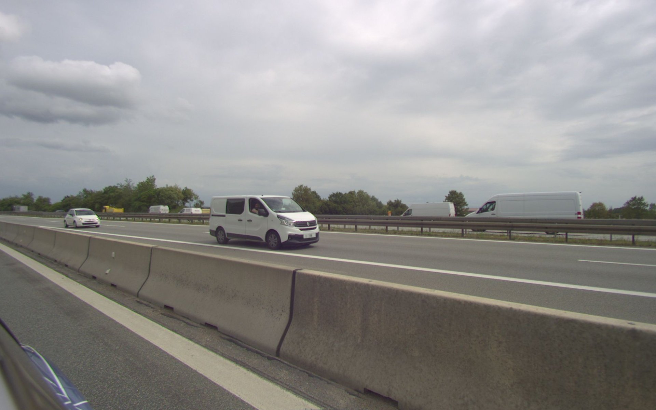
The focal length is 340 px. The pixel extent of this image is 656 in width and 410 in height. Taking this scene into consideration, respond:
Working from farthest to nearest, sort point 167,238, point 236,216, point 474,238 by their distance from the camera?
point 167,238 > point 474,238 > point 236,216

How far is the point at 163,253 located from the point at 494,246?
457 inches

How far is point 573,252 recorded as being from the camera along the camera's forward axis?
34.1 ft

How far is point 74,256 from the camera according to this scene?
28.2 feet

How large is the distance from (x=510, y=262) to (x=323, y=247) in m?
6.03

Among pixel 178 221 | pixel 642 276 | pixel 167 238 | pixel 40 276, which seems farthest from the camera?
pixel 178 221

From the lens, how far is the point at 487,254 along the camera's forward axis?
10.4 meters

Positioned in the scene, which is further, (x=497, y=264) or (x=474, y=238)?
(x=474, y=238)

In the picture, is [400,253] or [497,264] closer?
[497,264]

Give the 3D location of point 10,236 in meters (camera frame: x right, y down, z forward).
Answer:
(-14.44, 1.48, 15.75)

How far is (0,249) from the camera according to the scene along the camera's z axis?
12874mm

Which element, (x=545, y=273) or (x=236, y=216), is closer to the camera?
(x=545, y=273)

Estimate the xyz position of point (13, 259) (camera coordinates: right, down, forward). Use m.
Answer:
(-9.30, 1.63, 10.24)

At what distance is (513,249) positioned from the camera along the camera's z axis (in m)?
11.3

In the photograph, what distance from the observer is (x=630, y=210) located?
18.6m

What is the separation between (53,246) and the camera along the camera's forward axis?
10.3 metres

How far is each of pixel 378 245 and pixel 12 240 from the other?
15.8m

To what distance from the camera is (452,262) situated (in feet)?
29.0

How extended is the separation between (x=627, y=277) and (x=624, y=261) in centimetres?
253

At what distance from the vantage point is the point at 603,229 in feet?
41.2

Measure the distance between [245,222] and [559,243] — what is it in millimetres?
12193

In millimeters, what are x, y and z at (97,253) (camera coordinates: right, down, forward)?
(-5013, 1061, 7564)

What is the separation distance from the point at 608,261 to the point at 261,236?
10.4 m
